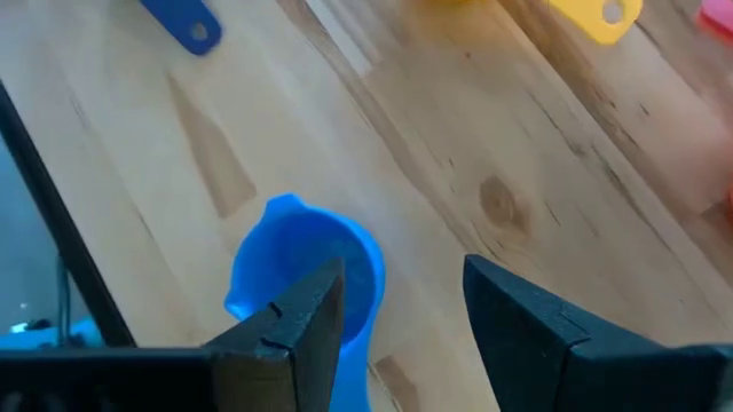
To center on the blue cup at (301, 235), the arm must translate left.
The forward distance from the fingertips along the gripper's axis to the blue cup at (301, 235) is 0.083 m.
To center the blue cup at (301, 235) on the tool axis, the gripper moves 0.049 m to the left and 0.027 m down.
